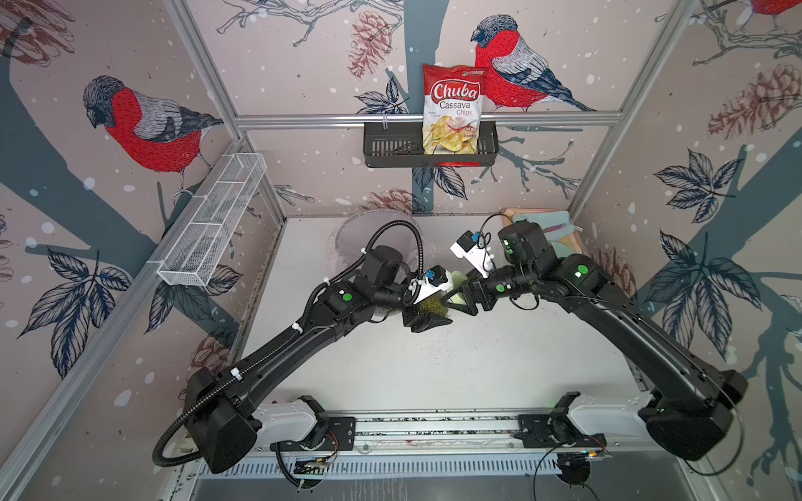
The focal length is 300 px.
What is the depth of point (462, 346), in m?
0.893
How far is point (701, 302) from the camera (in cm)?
72.8
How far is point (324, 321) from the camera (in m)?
0.496
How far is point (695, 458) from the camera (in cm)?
41.1
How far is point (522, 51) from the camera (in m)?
0.851
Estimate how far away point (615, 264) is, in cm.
102.8
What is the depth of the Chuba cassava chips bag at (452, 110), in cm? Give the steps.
Physical span ≈ 17.6 cm
Edge pixels: (421, 109), (482, 111)
Span in pixels = √((482 - 421)² + (111 - 109)²) = 61 px
Distance = focal length · physical span / span in pixels = 300 · 17.6 / 61 = 86.6 cm
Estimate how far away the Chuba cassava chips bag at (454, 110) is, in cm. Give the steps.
Physical span ≈ 24.7 cm
Edge pixels: (452, 155), (455, 65)
Span in pixels = √((455 - 452)² + (155 - 65)²) = 90 px
Distance = focal length · physical span / span in pixels = 300 · 24.7 / 90 = 82.3 cm
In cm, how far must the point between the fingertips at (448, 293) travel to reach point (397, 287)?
11.6
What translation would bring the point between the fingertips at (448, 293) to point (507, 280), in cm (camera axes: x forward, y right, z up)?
-10.2, 9.5, 4.0
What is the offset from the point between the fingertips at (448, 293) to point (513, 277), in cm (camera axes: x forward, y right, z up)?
-9.9, 10.8, 4.5
